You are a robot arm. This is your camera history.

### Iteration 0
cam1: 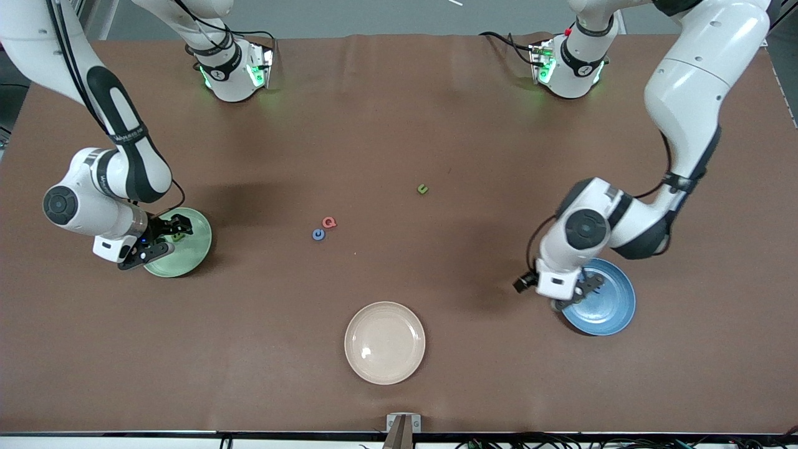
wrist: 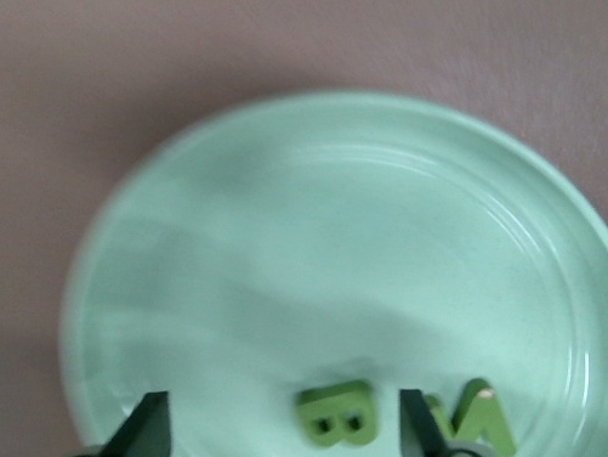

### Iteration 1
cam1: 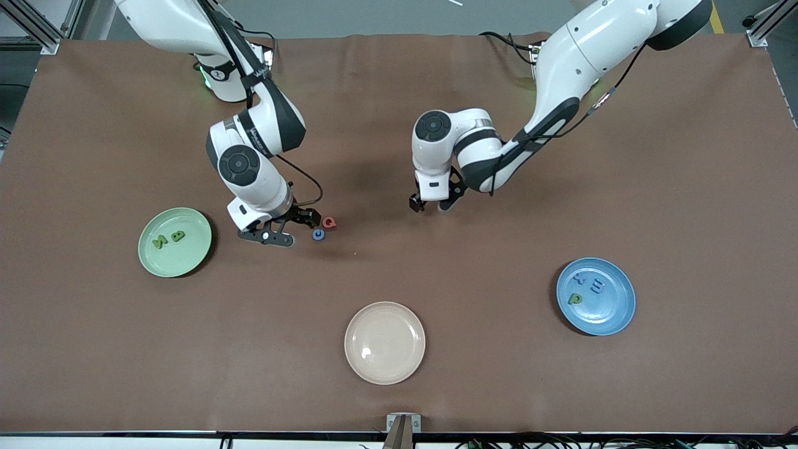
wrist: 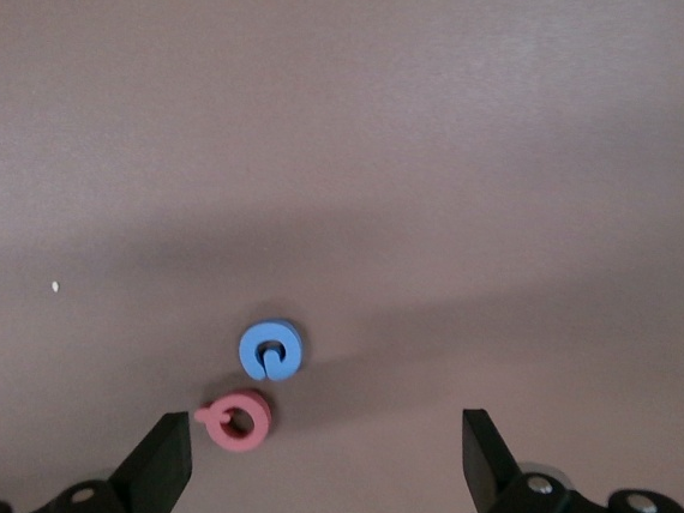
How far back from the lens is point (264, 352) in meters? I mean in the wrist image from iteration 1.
~0.241 meters
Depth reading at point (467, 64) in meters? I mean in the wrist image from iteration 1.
~0.213 meters
